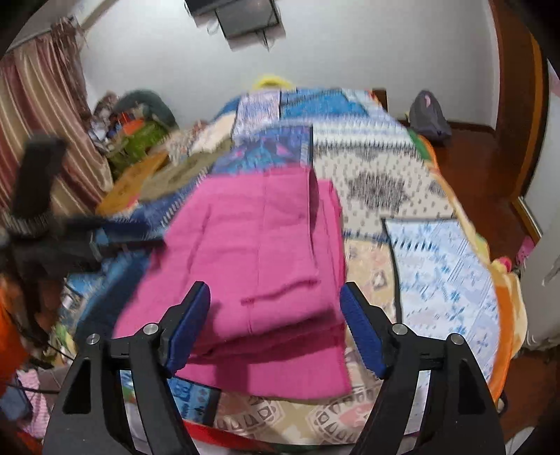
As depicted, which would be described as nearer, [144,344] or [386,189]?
[144,344]

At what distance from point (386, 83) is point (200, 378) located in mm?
1827

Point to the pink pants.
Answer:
[266, 251]

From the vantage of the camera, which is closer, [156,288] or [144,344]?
[144,344]

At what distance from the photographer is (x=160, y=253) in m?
0.181

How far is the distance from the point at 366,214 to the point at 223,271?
20.4 centimetres

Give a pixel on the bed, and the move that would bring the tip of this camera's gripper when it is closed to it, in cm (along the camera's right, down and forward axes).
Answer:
(437, 244), offset (19.9, -2.1, 8.1)

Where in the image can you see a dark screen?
(244,17)

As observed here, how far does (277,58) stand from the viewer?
1.169 meters

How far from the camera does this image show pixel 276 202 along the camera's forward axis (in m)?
0.195

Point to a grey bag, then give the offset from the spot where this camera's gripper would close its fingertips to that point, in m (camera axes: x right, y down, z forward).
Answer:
[428, 115], offset (1.064, -0.837, 0.911)

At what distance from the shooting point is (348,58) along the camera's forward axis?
42.82 inches

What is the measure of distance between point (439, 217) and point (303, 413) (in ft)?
0.946

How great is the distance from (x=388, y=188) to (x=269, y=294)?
10.99 inches

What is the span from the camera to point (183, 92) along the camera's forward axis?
54.77 inches

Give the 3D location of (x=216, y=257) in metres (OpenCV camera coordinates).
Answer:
(-0.045, 0.019, 0.164)

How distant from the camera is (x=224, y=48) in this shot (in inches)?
44.04

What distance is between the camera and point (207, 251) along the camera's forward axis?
0.171 m

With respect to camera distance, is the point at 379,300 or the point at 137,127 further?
the point at 137,127

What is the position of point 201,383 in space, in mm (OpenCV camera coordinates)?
(-48, 100, 112)

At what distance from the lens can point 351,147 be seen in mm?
391
